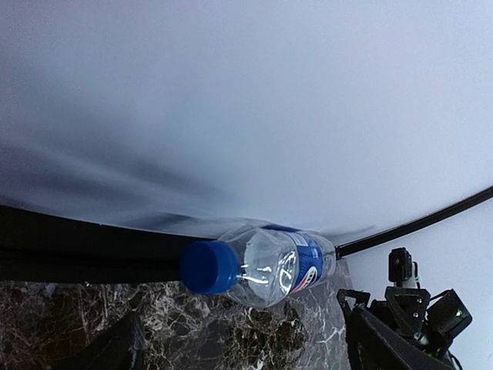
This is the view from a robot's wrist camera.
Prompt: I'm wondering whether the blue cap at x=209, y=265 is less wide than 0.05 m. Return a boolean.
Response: true

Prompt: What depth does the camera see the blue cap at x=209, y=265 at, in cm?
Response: 13.5 cm.

